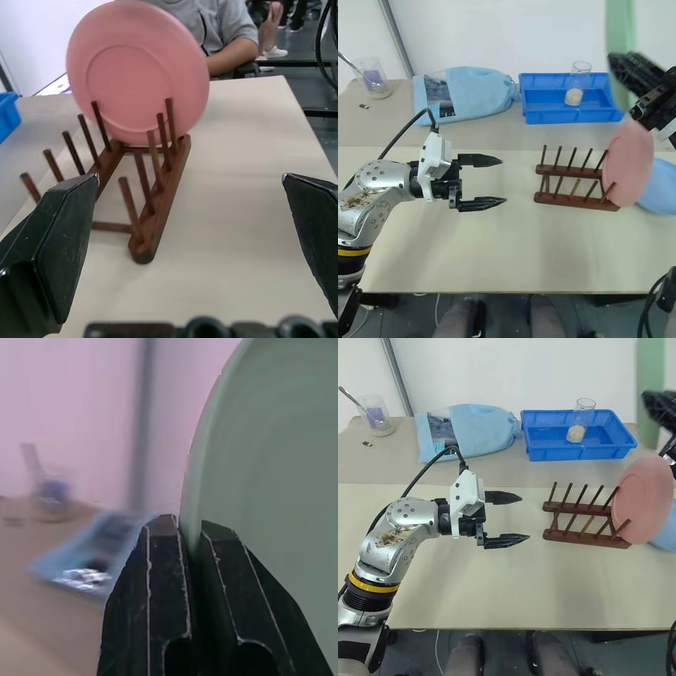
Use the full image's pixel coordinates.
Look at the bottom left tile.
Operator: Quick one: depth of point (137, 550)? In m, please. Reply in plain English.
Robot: The distance from the camera to point (137, 550) is 0.078m.
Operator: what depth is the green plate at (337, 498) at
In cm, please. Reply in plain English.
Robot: Along the camera's viewing axis, the green plate at (337, 498) is 14.9cm out.
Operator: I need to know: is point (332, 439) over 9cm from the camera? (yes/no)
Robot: yes
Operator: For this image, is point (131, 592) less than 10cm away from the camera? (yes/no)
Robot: yes
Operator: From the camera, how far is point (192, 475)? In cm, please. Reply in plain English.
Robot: Measured from the camera, point (192, 475) is 8.6cm away.
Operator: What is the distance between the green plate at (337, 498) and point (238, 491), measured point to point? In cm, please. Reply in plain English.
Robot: As the crow flies, the green plate at (337, 498) to point (238, 491) is 5.1cm.
